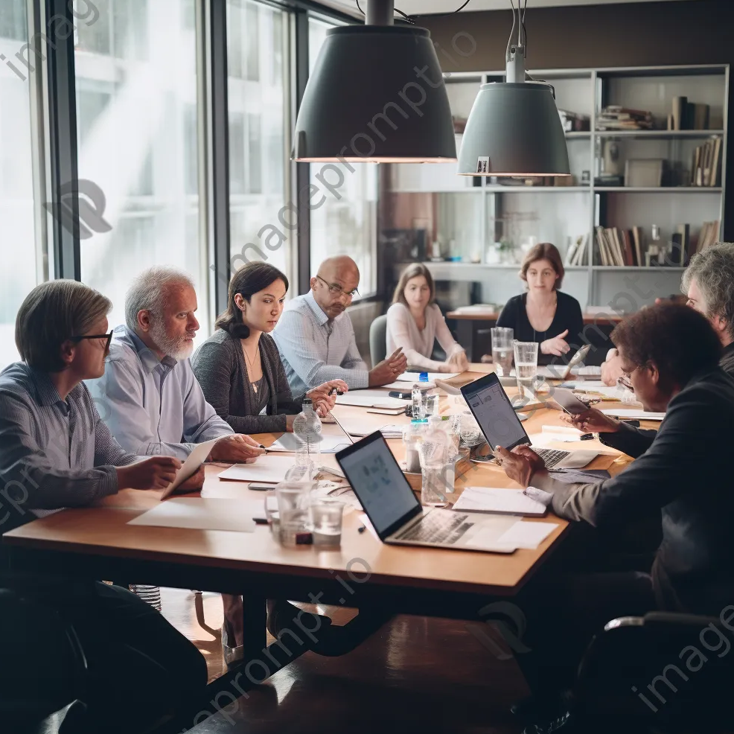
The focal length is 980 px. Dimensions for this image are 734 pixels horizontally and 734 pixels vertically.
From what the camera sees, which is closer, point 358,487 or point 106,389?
point 358,487

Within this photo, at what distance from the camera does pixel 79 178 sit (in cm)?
397

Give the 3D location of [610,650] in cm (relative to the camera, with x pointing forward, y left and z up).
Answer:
(203, -50, -59)

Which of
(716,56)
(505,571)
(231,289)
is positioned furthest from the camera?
(716,56)

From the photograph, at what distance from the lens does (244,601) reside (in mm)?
2960

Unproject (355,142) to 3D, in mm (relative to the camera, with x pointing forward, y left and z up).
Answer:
(2204, 26, 503)

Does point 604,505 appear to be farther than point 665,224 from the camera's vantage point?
No

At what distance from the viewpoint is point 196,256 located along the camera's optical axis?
16.9 feet

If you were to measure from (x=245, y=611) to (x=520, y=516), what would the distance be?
39.1 inches

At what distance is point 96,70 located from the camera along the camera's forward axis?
4.09 m

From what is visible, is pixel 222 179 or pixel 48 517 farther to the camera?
pixel 222 179

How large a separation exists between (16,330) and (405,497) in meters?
1.06

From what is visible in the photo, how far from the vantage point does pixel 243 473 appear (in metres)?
2.78

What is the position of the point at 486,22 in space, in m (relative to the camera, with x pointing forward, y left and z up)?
(7.16, -0.87, 2.51)

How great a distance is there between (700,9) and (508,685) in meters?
5.32

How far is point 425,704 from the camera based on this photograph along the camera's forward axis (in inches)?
120

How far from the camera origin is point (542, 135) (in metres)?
3.49

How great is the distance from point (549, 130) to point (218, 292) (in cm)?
232

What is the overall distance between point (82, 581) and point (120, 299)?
2413 millimetres

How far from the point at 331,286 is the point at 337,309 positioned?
0.38 ft

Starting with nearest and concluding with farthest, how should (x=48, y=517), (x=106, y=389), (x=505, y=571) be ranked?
(x=505, y=571), (x=48, y=517), (x=106, y=389)

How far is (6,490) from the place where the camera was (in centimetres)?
228

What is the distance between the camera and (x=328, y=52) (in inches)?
86.6
